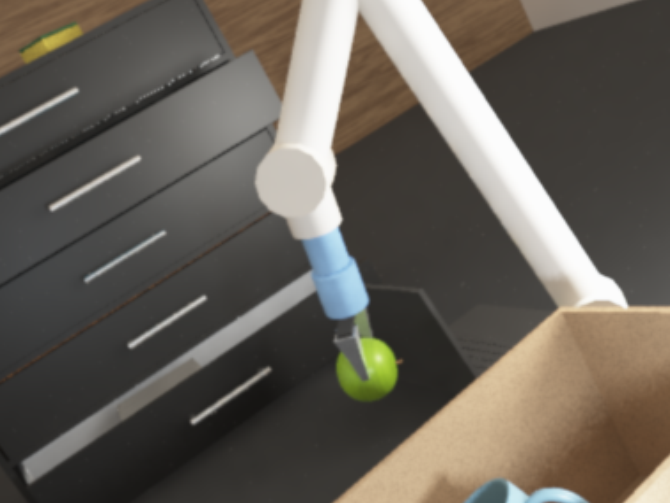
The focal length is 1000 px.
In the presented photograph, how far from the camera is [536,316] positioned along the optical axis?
5.218ft

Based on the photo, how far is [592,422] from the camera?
3.379 feet

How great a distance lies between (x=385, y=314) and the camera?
151.0 centimetres

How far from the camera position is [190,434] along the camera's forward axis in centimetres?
178.2

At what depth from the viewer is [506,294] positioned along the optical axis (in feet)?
5.84
